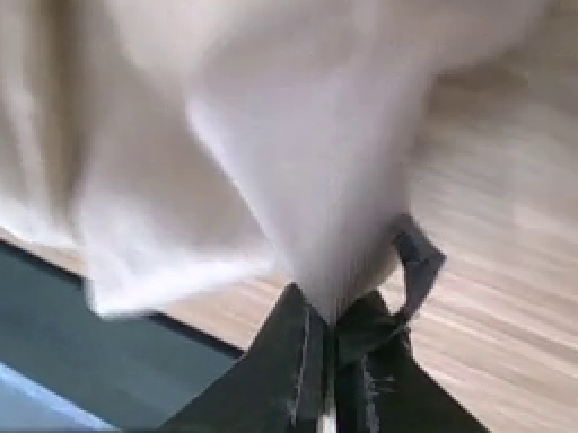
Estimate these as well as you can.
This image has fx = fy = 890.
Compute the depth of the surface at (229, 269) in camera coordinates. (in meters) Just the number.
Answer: 0.184
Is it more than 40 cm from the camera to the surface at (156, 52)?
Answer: No.
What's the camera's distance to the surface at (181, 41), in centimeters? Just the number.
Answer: 19.3
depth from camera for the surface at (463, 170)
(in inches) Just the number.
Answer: 7.0
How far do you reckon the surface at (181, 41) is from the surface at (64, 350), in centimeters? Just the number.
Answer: 22.3
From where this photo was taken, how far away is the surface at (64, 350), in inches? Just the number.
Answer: 15.0
